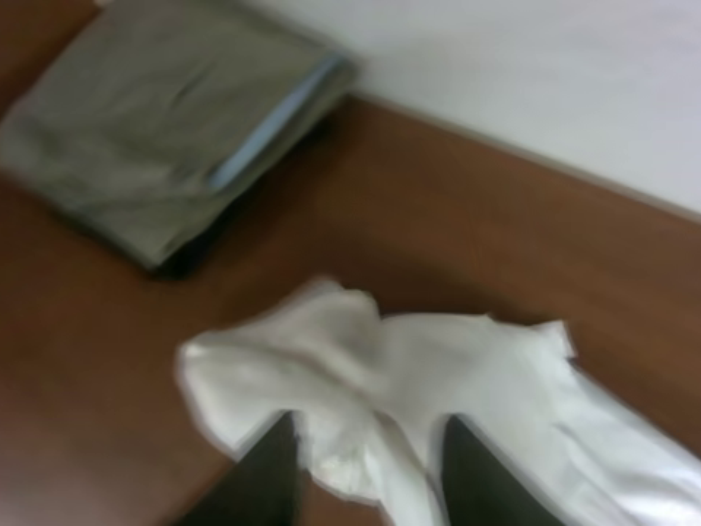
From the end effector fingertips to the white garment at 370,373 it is 25.5 centimetres.
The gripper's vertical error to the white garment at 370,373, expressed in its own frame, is 14.6 centimetres down.
